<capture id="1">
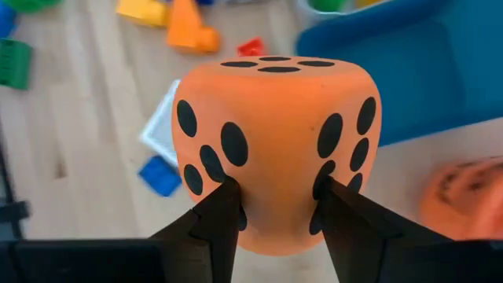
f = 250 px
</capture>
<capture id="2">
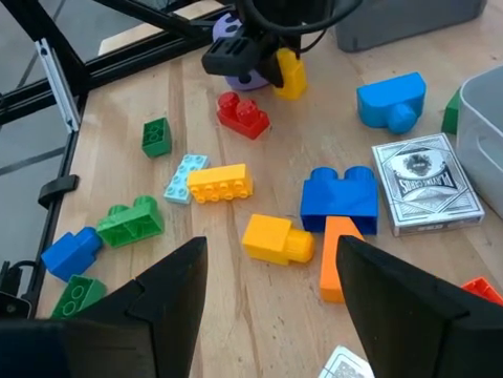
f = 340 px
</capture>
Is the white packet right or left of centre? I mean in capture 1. Left.
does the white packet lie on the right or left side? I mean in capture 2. Right.
